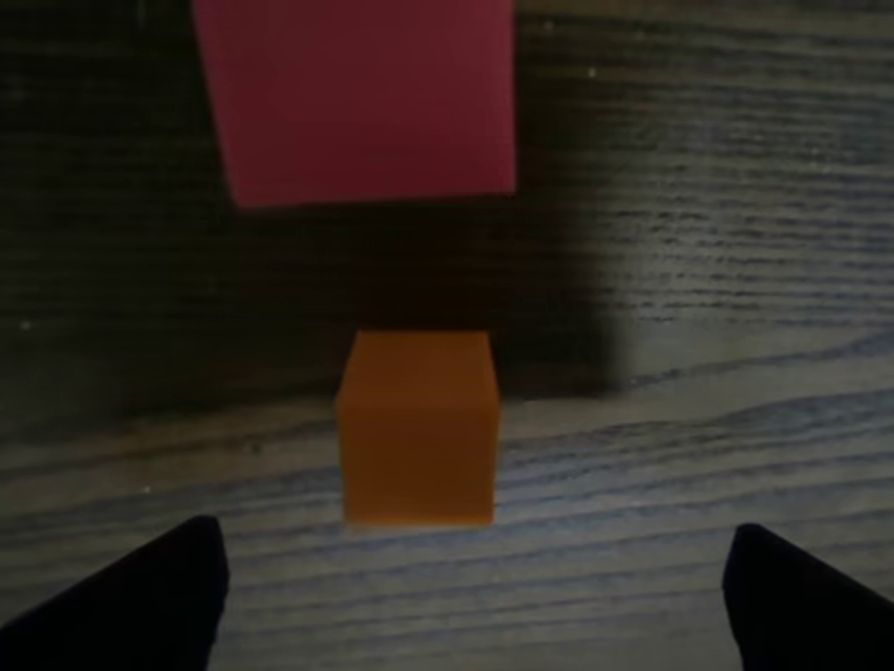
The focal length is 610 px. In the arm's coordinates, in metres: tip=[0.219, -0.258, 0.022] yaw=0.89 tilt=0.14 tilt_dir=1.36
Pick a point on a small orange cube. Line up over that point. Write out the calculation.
Small orange cube: at (419, 397)
Where the gripper would land: (466, 536)
Offset right in the image: about -0.007 m
Offset up in the image: about 0.025 m
Image right, in the arm's axes = (cos(yaw), sin(yaw)) = (cos(0.89), sin(0.89)) = (0.629, 0.777)
Image up, in the arm's axes = (-sin(yaw), cos(yaw)) = (-0.777, 0.629)
Move = offset right * image right + offset up * image up = -0.007 * (0.629, 0.777) + 0.025 * (-0.777, 0.629) = (-0.024, 0.010) m
Target = tip + move = (0.219, -0.258) + (-0.024, 0.010) = (0.195, -0.248) m
Distance to move = sqrt((-0.024)^2 + 0.010^2) = 0.026 m
Already lined up (within 0.02 m)? 0.026 >= 0.02, so no
